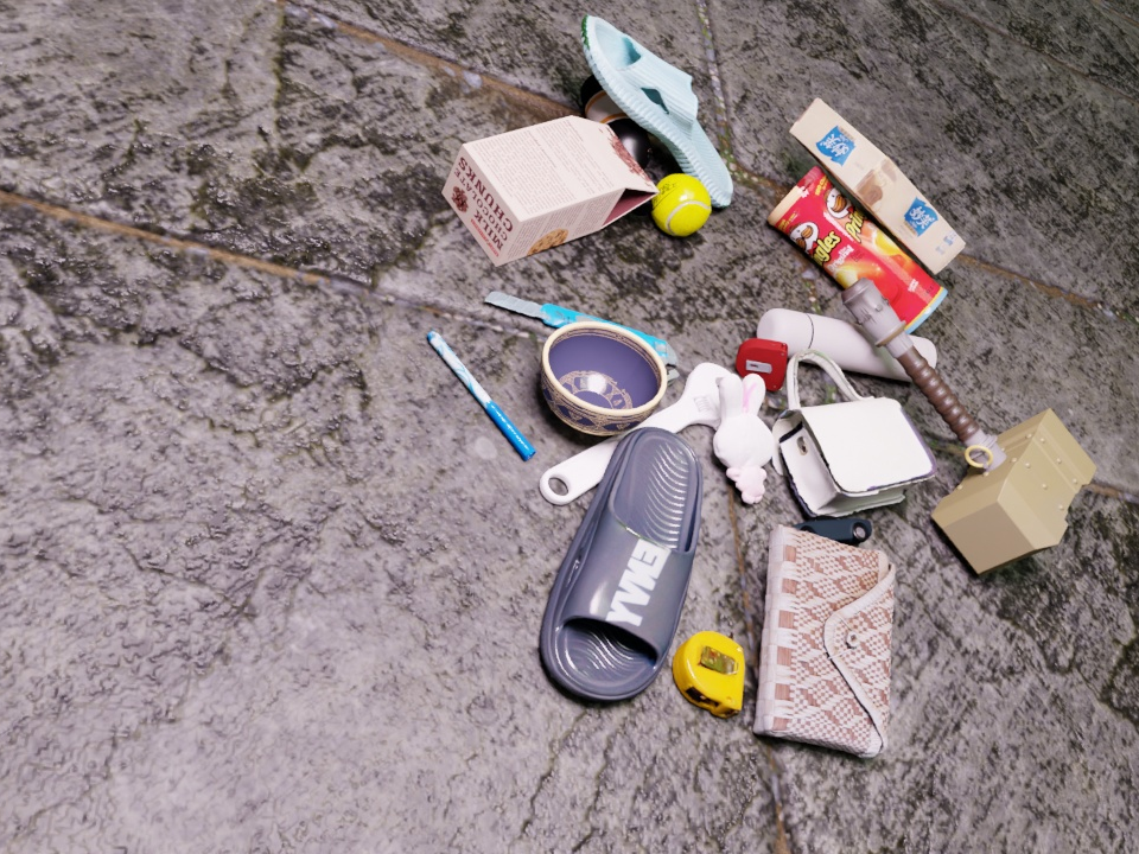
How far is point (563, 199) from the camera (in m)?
1.050
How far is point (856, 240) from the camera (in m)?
1.240
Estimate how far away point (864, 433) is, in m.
1.067
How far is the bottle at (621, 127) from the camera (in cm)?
119.0
